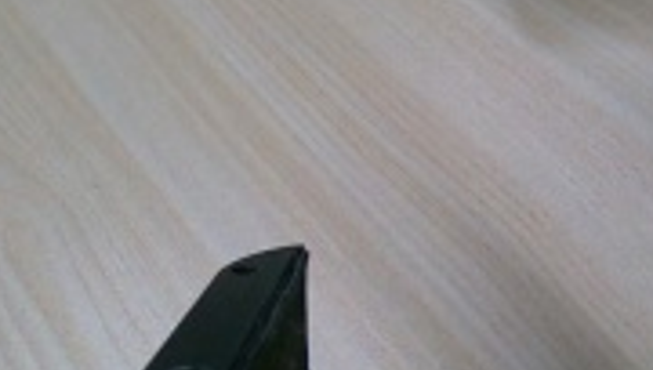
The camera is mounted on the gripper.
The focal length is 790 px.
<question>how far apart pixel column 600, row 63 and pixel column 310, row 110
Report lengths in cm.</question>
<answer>~6.5 cm.</answer>
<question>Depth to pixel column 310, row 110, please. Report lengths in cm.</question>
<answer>~18.5 cm.</answer>
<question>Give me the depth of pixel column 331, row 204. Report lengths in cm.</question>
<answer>~17.3 cm.</answer>
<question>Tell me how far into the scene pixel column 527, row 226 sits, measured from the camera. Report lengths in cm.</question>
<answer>~15.4 cm.</answer>
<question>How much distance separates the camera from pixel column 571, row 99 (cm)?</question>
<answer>~16.1 cm.</answer>
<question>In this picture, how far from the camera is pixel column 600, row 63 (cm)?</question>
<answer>~16.1 cm.</answer>
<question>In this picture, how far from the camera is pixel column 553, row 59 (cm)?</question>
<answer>~16.6 cm.</answer>
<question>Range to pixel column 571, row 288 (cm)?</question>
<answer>~14.6 cm.</answer>
